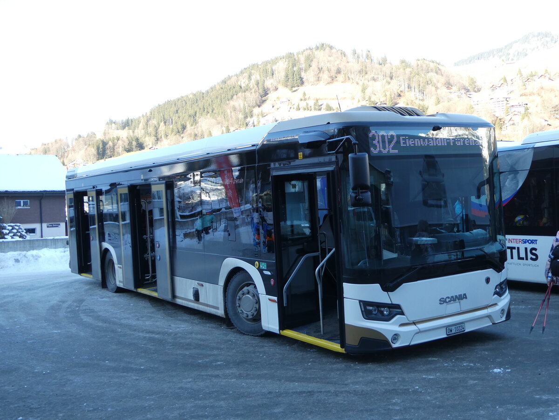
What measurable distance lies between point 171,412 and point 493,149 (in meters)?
4.88

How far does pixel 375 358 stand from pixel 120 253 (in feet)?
22.6

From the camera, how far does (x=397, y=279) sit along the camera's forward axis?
19.4 ft

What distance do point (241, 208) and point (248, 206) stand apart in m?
0.17

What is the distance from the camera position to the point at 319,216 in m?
7.29

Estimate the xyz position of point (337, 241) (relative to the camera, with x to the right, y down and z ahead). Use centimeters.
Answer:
(64, 34, 602)

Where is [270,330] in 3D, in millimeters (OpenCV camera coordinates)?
(-120, 1579, 7227)

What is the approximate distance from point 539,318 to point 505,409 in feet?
13.1

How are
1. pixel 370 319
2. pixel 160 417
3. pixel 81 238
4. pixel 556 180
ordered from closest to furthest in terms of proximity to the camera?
pixel 160 417 → pixel 370 319 → pixel 556 180 → pixel 81 238

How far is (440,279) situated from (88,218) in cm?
977

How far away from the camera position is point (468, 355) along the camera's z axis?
6.35 meters

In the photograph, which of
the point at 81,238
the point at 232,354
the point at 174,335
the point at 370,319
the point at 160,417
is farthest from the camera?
the point at 81,238

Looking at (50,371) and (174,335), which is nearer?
(50,371)

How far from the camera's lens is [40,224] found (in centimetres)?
4619

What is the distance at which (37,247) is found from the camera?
24.5m

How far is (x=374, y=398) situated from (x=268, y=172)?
10.4ft

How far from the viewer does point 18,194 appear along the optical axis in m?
45.3

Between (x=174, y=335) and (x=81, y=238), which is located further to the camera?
(x=81, y=238)

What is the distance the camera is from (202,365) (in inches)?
263

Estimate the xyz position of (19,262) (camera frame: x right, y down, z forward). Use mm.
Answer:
(-10488, 2098, 22172)

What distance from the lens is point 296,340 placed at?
7547mm

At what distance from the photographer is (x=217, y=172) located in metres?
8.18

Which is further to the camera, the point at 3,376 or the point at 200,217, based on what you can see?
the point at 200,217
